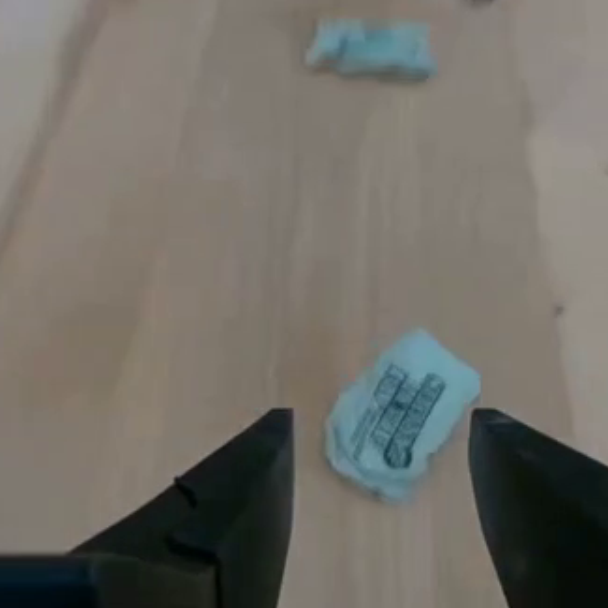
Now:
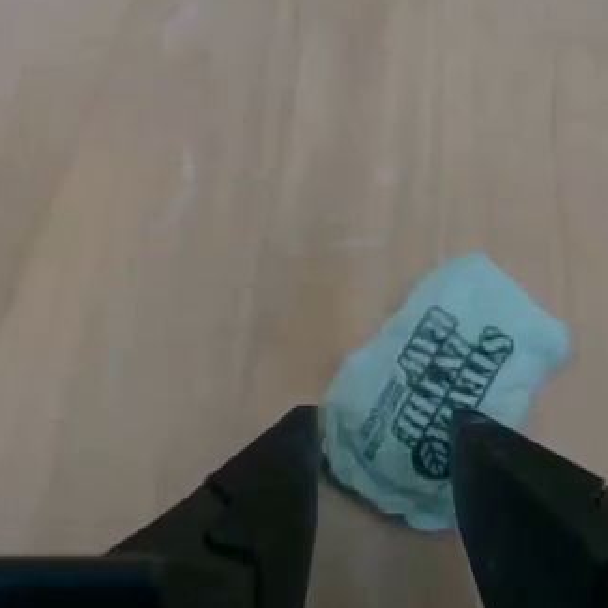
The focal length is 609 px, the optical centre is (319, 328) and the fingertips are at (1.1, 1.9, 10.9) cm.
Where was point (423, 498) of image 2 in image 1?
[390, 481]
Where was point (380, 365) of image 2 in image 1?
[360, 400]
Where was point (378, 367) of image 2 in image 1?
[359, 401]
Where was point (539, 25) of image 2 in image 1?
[463, 159]
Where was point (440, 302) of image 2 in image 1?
[397, 359]
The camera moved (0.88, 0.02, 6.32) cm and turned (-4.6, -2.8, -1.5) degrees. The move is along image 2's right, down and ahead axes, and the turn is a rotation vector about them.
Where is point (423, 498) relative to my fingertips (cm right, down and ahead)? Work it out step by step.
Match in image 1: (390, 481)
Lens distortion: small
Corrected for the turn = (390, 481) rotated by (4.6, 2.8, 1.5) degrees = (416, 433)
Parallax in y = 433 - 498 = -65 px
Pixels from centre = 433 - 328 = 105 px
Depth = (focal length * move down - pixels from centre * move ahead) / parallax = (609 * 0.02 - 105 * 6.32) / (-65) = (12.18 - 663.6) / (-65) = -651.42 / (-65) = 10.0 cm
Right of the camera = (x - centre x) * depth / focal length = (423 - 319) * 10.0 / 609 = 1.7 cm
Down from the camera = (y - centre y) * depth / focal length = (498 - 328) * 10.0 / 609 = 2.8 cm
Offset = (right, down, depth) - fingertips = (1.7, 2.8, 10.0) - (1.1, 1.9, 10.9) = (0.6, 0.9, -0.9) cm
If I closed now, would that point be between the fingertips? yes
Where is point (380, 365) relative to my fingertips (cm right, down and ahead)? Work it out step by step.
Match in image 1: (360, 400)
Lens distortion: small
Corrected for the turn = (360, 400) rotated by (4.6, 2.8, 1.5) degrees = (388, 352)
Parallax in y = 352 - 365 = -13 px
Pixels from centre = 352 - 328 = 24 px
Depth = (focal length * move down - pixels from centre * move ahead) / parallax = (609 * 0.02 - 24 * 6.32) / (-13) = (12.18 - 151.68) / (-13) = -139.5 / (-13) = 10.7 cm
Right of the camera = (x - centre x) * depth / focal length = (380 - 319) * 10.7 / 609 = 1.1 cm
Down from the camera = (y - centre y) * depth / focal length = (365 - 328) * 10.7 / 609 = 0.7 cm
Offset = (right, down, depth) - fingertips = (1.1, 0.7, 10.7) - (1.1, 1.9, 10.9) = (0.0, -1.2, -0.2) cm
If I closed now, would that point be between the fingertips? maybe
